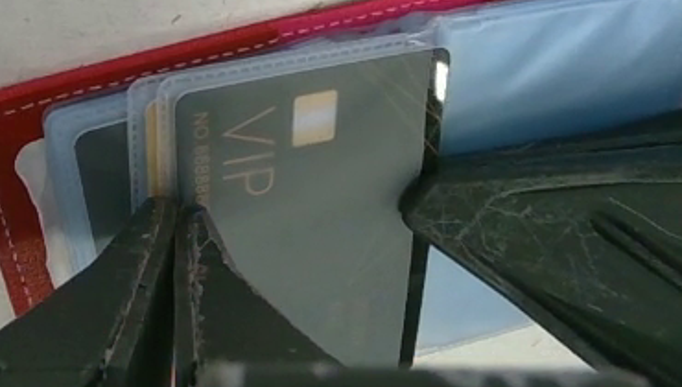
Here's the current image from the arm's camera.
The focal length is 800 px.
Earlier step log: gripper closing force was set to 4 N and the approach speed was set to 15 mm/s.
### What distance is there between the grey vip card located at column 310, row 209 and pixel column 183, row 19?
Roughly 2.0 inches

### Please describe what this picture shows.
Dark gripper fingers are positioned around a dark card in a clear plastic sleeve, within a red stitched holder that has further sleeves.

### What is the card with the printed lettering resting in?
A clear plastic sleeve.

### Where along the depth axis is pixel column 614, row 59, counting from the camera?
Roughly 7.1 inches

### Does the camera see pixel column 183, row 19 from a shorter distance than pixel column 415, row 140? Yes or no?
Yes

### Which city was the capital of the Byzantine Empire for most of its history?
Constantinople was the capital of the Byzantine Empire for most of its history.

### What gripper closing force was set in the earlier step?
The gripper closing force was set to 4 N.

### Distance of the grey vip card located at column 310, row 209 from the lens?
Roughly 6.5 inches

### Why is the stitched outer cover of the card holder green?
The stitched outer cover is red, not green.

